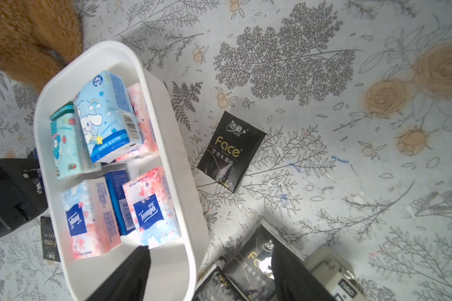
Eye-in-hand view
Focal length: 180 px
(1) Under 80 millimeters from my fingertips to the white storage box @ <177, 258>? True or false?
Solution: False.
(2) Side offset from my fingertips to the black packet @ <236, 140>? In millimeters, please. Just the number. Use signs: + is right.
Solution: 23
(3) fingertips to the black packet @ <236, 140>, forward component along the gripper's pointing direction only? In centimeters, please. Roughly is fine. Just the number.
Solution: 9
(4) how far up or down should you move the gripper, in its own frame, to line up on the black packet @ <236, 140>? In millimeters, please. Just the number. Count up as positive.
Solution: 26
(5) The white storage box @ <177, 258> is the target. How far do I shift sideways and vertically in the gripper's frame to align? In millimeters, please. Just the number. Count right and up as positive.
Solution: (-42, -112)
